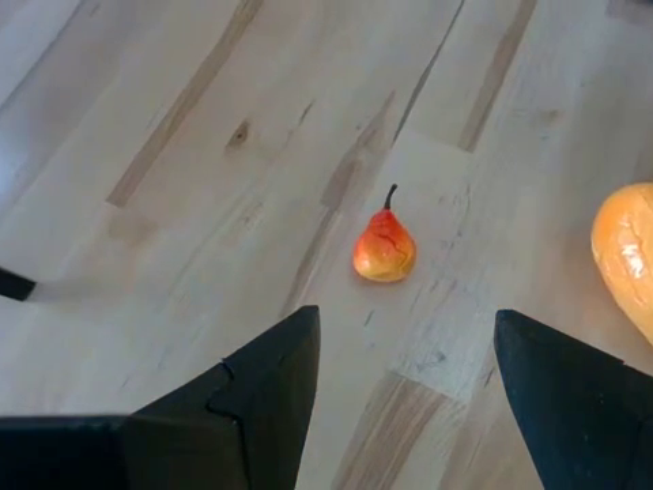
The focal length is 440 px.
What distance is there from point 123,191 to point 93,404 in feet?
0.368

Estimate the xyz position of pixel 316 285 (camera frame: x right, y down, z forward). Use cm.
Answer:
(-0.5, 2.1, 22.7)

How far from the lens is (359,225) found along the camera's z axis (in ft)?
0.773

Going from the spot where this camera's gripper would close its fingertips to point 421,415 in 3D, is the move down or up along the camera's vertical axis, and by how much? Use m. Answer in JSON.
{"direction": "down", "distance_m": 0.059}

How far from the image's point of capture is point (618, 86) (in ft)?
0.822

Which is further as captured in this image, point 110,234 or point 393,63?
point 393,63

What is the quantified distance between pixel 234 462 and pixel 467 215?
0.199 metres

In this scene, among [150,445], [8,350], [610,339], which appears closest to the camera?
[150,445]

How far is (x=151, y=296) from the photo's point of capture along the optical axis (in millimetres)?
233

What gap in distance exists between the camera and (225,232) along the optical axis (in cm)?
24.1

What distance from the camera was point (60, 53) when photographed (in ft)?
0.960

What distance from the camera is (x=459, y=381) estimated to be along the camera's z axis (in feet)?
0.669

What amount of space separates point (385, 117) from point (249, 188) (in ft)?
0.291

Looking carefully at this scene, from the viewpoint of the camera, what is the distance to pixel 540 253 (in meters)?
0.221

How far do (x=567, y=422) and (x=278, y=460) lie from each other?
0.164 feet

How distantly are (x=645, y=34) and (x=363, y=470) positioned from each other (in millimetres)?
308

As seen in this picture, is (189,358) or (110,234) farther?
(110,234)

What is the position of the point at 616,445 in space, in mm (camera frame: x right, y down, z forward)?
(42, 29, 59)

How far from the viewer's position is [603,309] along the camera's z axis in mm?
208

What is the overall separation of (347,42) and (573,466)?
0.267 meters

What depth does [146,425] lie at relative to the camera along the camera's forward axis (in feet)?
0.133

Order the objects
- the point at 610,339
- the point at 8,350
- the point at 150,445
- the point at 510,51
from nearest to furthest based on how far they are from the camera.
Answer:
the point at 150,445 < the point at 610,339 < the point at 8,350 < the point at 510,51

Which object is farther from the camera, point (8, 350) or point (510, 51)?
point (510, 51)

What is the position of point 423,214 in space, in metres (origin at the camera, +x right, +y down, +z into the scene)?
(0.053, -0.017, 0.234)

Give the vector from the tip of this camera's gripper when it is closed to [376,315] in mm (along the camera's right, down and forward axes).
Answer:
(4, 15, 111)

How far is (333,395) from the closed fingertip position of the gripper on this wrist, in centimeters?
11.3

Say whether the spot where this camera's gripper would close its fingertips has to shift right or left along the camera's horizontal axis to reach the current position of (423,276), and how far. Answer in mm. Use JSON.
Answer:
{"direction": "right", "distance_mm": 30}
